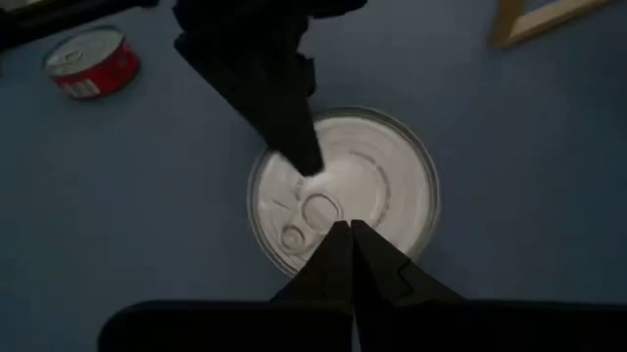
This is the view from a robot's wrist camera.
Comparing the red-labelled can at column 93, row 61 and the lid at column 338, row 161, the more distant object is the red-labelled can.
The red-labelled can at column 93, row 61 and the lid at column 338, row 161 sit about 300 mm from each other.
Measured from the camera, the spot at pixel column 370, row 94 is 275 mm away.
